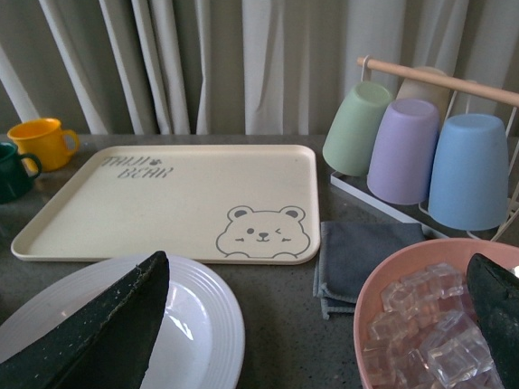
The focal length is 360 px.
<question>distance left right from fingers to the plate located at (196, 358)?</question>
<answer>left 8.9 cm</answer>
<question>Does the hand have to go higher or lower in its camera image to point at the plate located at (196, 358)?</question>
<answer>down</answer>
<question>Does the grey cloth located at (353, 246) sit on the left-hand side of the gripper in this picture?</question>
<answer>nope</answer>
<question>How far ahead of the fingertips, along the approach axis, is the plate located at (196, 358)?</question>
<answer>roughly 11.7 cm</answer>
